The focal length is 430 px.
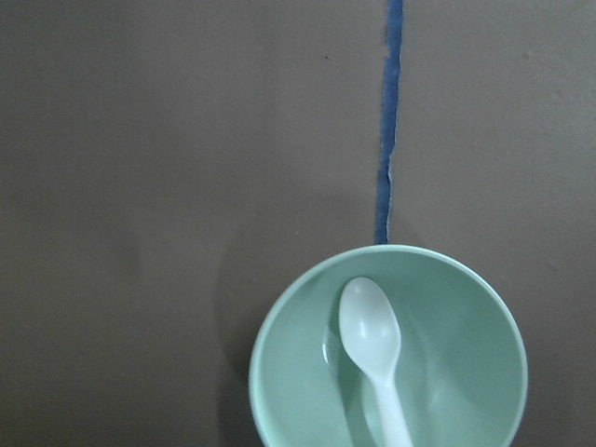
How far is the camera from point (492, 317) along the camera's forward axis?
0.702 feet

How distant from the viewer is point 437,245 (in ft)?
0.854

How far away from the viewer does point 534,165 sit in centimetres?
25.8

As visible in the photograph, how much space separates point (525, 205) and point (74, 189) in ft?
0.871

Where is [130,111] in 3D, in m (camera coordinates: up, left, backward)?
(0.065, 0.095, -0.246)

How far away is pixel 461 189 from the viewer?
25.8 cm

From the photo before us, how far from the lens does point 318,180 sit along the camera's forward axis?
9.99 inches

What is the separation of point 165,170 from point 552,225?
0.233 m

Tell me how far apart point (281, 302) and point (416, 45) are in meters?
0.165

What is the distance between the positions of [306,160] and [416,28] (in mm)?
98

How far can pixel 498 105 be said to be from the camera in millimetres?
254

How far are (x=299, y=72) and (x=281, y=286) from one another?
125mm

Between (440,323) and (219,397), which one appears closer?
(440,323)

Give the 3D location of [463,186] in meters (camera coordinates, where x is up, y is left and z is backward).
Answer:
(0.023, -0.098, -0.258)

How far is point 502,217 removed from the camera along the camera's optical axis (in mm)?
260

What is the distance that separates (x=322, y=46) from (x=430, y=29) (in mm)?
63

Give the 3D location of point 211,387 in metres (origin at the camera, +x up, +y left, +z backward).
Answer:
(-0.098, 0.053, -0.264)

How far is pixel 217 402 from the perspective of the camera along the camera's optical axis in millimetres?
265

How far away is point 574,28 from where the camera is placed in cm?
25.1
